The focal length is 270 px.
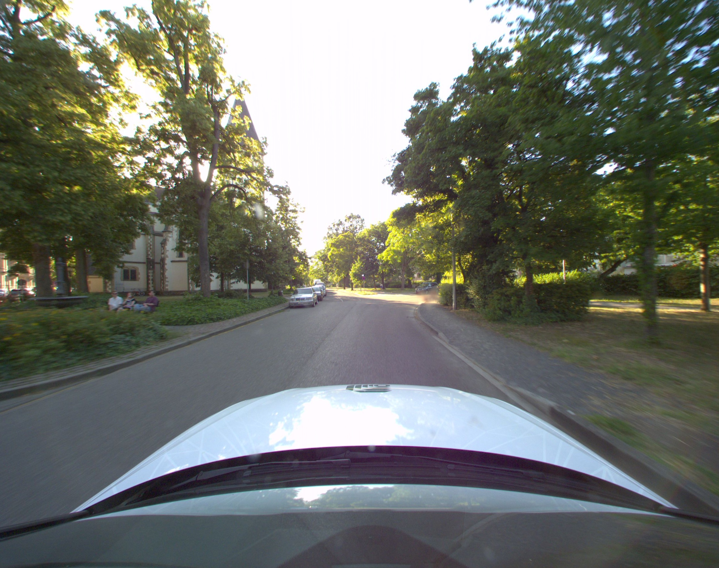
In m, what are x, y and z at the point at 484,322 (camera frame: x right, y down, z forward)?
(4.05, 1.32, 9.09)

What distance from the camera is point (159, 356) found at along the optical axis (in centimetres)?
625

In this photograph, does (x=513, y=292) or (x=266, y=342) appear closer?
(x=266, y=342)

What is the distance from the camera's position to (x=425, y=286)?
38.5 m

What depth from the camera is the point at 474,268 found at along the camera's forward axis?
40.5ft

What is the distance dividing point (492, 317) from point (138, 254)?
4869 cm

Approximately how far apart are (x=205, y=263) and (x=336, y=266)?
51.9m

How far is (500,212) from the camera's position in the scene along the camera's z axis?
856 cm

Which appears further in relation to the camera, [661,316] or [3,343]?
[661,316]

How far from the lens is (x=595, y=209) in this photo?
7.46m

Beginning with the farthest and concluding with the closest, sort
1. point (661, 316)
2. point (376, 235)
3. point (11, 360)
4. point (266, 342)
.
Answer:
point (376, 235)
point (661, 316)
point (266, 342)
point (11, 360)

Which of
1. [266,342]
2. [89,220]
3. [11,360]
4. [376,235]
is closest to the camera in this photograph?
[11,360]

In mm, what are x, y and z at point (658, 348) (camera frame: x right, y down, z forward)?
(5581, 1242, 5115)

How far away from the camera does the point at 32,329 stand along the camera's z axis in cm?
489

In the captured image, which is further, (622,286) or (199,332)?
(622,286)

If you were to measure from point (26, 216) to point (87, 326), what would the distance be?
26.6 feet

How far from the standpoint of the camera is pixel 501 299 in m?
9.81

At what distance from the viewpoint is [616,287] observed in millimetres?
22989

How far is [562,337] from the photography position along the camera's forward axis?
6.36 metres

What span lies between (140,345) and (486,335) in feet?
29.1

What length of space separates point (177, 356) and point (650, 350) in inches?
379

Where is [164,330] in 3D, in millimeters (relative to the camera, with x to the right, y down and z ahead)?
(-5478, 1305, 7383)

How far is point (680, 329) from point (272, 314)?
15689mm
